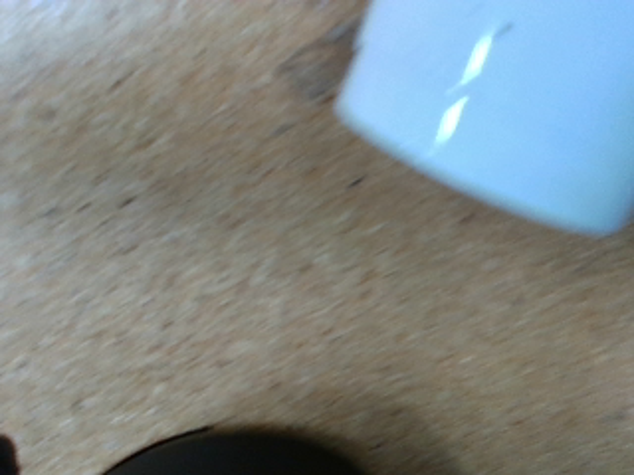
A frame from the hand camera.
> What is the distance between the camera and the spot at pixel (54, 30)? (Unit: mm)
138
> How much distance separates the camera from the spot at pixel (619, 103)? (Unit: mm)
95
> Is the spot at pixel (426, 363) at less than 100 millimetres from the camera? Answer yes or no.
No
